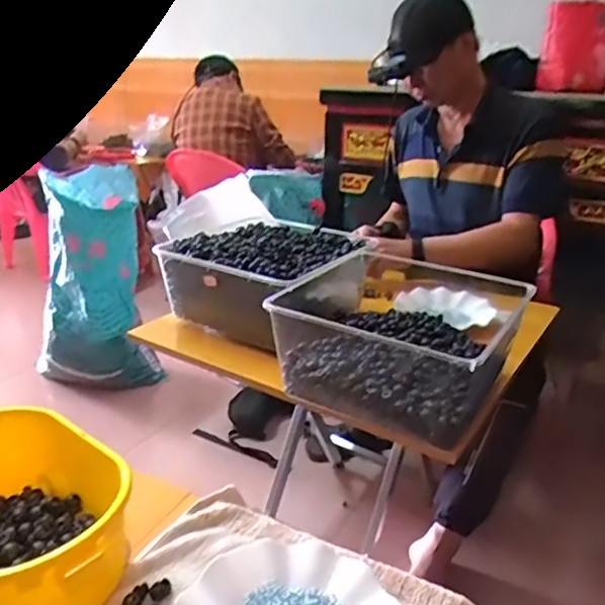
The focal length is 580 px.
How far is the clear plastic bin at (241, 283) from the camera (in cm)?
103.3
